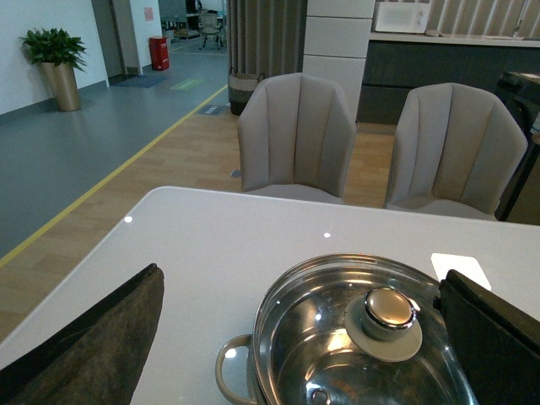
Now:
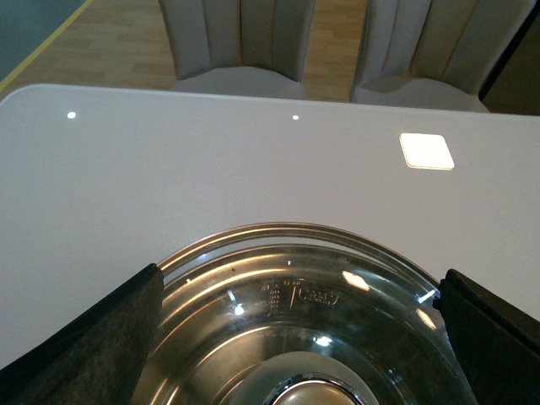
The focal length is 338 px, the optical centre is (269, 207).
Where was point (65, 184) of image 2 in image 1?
[189, 248]
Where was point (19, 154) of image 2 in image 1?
[158, 228]
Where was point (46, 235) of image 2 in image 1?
[180, 277]
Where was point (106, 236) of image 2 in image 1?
[220, 281]
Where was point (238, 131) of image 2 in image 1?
[305, 223]
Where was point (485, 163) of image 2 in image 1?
[491, 255]
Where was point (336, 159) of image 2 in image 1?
[377, 245]
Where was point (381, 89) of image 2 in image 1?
[409, 206]
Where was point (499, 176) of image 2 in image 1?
[502, 264]
